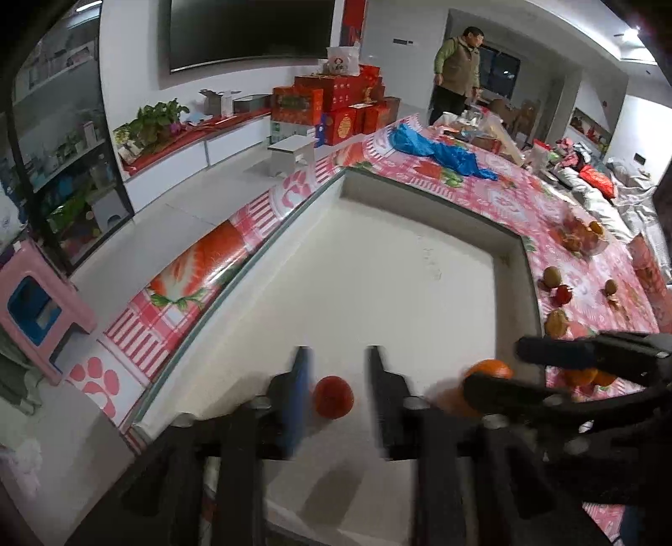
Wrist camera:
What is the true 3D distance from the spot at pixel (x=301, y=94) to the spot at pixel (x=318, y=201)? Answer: 1693 millimeters
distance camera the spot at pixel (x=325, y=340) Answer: 166 millimeters
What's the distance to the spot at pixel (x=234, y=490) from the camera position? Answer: 43 millimeters
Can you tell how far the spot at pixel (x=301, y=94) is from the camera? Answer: 1378 millimeters
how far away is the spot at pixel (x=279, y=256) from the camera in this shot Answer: 192 millimeters
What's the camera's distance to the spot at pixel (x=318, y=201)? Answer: 227 millimeters
